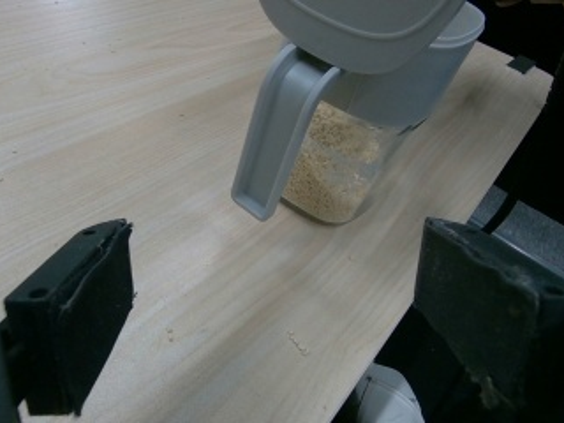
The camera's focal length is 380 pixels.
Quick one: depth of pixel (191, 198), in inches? 8.0 inches.
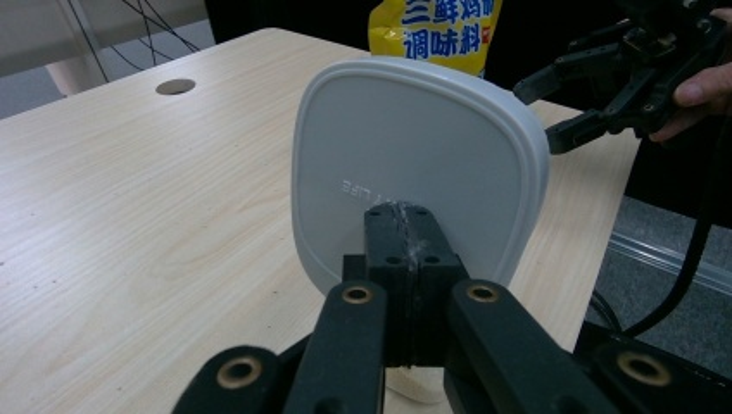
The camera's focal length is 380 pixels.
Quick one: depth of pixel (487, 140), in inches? 3.7 inches.
